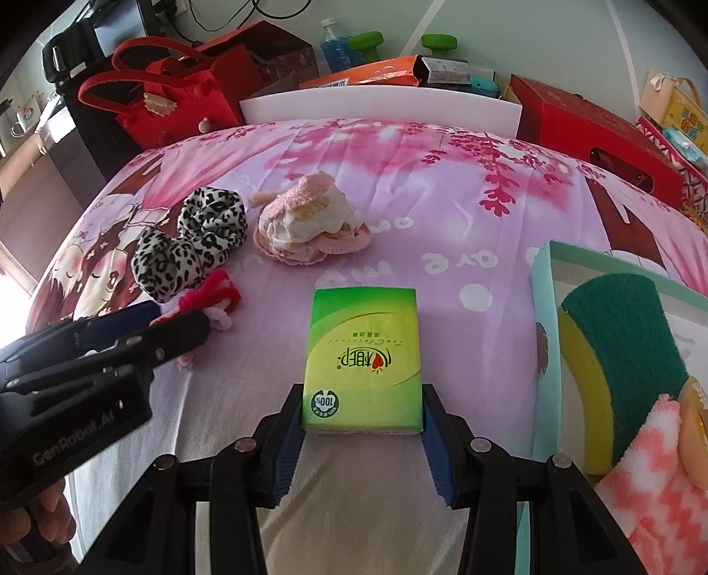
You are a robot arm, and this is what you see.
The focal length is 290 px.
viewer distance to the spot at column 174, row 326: 11.1 centimeters
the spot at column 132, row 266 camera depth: 12.9 centimeters
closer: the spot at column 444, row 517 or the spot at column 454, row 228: the spot at column 444, row 517
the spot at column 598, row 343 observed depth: 8.8 centimeters
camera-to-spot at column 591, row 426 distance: 8.7 centimeters
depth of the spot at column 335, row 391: 10.1 centimeters
